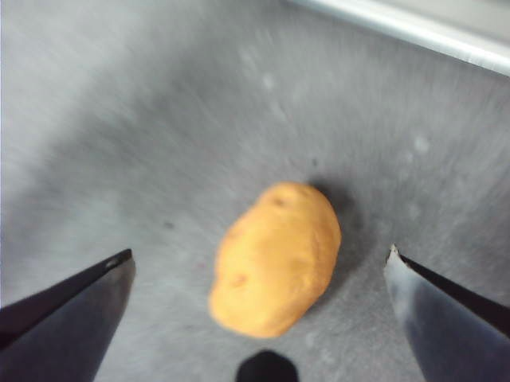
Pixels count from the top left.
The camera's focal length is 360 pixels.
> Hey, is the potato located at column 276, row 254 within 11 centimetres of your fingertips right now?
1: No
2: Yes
2
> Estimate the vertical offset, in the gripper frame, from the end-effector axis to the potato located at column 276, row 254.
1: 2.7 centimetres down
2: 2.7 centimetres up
1
